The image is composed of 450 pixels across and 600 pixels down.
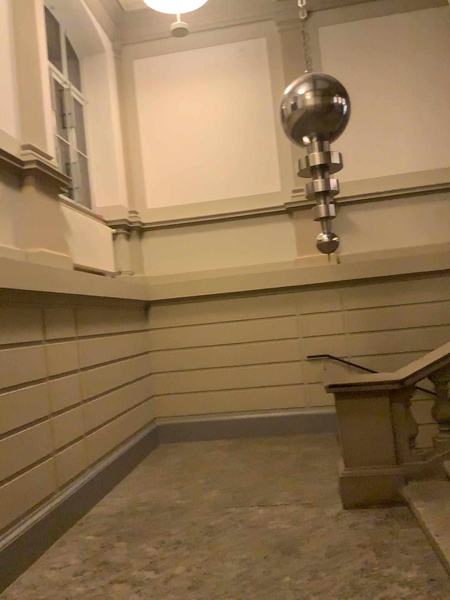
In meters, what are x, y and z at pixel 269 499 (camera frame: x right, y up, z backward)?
(0.38, -1.71, -4.14)

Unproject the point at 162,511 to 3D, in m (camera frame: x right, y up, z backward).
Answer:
(-0.51, -1.80, -4.12)

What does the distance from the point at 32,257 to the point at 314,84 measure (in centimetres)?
273

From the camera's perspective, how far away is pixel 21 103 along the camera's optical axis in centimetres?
430

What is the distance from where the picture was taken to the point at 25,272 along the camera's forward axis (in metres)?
3.86

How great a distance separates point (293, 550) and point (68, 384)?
2.37 meters

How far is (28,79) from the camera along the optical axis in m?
4.41

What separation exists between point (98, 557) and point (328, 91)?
3.86 metres

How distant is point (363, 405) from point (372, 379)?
0.22m

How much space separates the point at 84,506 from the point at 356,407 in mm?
2493

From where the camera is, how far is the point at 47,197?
4535 mm

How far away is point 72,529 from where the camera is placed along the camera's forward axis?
393 centimetres

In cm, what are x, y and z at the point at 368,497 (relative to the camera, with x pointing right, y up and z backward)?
(111, -157, -386)

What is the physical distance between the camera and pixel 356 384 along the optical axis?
13.1ft

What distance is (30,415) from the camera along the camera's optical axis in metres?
3.78

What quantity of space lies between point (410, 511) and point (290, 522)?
0.85m

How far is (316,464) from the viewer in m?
4.88

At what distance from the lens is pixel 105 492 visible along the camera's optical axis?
4668 mm
